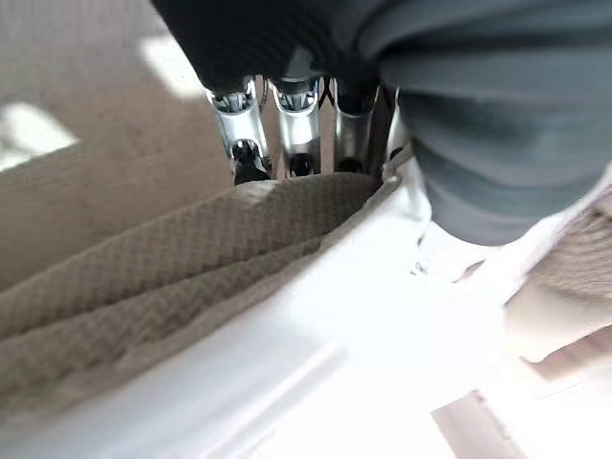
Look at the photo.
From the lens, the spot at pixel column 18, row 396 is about 60 millimeters away.
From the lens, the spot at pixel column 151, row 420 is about 62 millimeters away.
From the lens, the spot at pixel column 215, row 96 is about 101 millimeters away.
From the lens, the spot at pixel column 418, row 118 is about 63 millimeters away.
